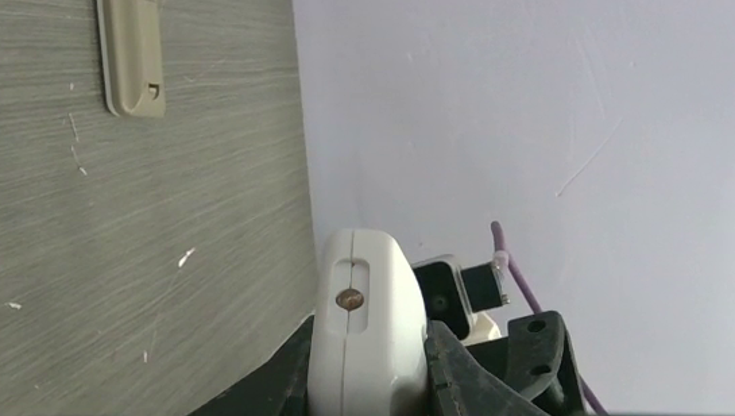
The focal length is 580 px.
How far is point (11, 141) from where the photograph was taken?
1.070ft

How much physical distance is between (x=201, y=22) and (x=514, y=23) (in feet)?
1.13

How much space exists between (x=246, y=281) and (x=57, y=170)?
255 mm

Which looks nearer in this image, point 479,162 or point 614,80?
point 614,80

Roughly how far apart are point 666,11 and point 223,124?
1.556 feet

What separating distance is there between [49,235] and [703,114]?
25.19 inches

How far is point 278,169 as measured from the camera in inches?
25.92

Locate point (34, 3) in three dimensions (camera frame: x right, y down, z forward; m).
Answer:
(-0.190, -0.116, 0.345)

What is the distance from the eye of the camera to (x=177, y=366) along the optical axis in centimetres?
46.7

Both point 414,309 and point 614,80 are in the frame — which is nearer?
point 414,309

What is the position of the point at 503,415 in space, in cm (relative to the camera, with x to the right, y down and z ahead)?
(1.9, 2.9, 8.0)

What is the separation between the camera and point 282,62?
2.208 ft

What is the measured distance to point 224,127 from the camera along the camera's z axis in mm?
548

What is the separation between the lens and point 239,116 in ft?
1.88

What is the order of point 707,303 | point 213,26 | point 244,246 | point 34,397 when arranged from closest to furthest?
1. point 34,397
2. point 213,26
3. point 244,246
4. point 707,303

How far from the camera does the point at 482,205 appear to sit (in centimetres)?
72.3

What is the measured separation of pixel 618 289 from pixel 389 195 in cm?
30.8

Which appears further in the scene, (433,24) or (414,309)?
(433,24)

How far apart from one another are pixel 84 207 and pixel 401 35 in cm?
43.8

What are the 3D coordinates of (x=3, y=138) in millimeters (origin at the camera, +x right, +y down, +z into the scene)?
(-197, -37, 321)

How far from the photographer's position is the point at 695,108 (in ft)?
2.09

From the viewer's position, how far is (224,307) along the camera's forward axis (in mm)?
541

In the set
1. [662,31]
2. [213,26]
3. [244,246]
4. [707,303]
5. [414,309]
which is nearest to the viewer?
[414,309]
